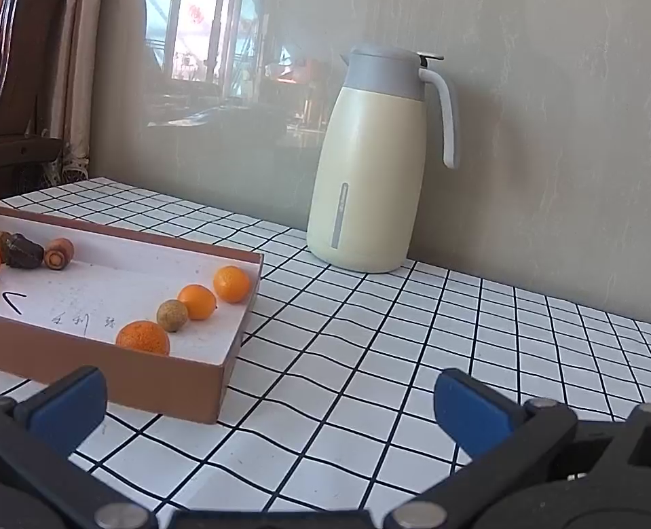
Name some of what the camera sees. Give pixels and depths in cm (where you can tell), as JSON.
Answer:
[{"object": "cream jug", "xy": [370, 161], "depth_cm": 58.5}, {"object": "desk", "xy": [489, 369]}]

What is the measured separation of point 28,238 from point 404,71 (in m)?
0.469

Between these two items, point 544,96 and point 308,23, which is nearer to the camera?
point 544,96

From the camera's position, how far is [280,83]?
2.441 feet

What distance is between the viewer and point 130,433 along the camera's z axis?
11.35 inches

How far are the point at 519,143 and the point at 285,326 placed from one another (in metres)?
0.424

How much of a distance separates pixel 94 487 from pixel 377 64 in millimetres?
573

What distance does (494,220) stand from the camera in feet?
2.272

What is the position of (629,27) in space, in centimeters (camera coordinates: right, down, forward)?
(43.1, -31.9, 55.4)

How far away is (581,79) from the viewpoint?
600mm

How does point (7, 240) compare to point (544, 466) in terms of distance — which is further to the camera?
point (7, 240)

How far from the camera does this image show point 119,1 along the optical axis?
79.3 centimetres

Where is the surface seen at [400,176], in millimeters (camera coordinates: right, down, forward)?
(90, -104, 595)

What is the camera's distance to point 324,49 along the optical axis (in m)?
0.707

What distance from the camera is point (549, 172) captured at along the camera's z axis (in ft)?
2.131

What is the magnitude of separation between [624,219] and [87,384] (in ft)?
2.346

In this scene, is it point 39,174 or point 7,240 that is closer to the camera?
point 7,240

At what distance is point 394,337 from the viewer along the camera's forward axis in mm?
484
